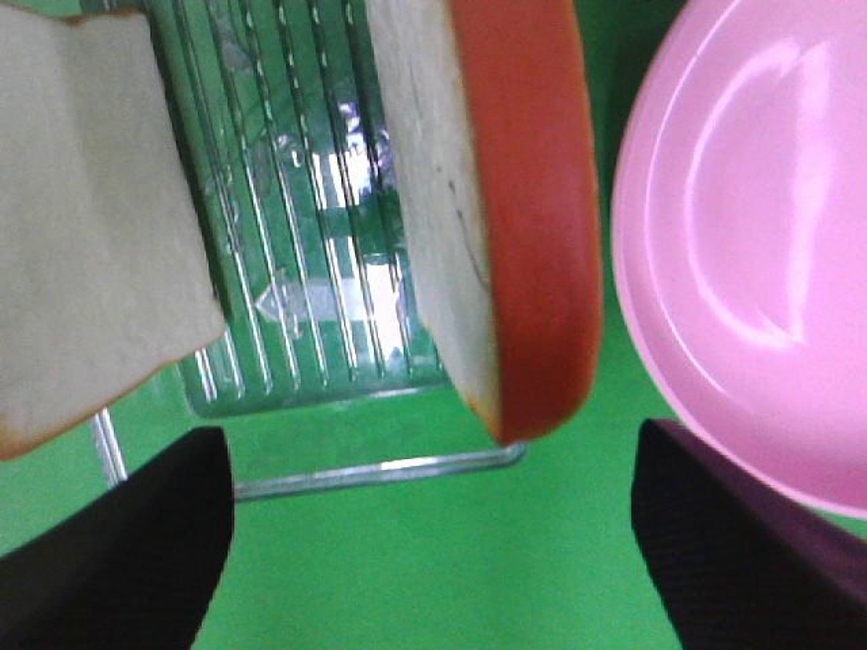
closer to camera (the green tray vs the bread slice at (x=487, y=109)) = the bread slice
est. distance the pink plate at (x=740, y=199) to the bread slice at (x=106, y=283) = 20 centimeters
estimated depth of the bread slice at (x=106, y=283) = 18 centimeters
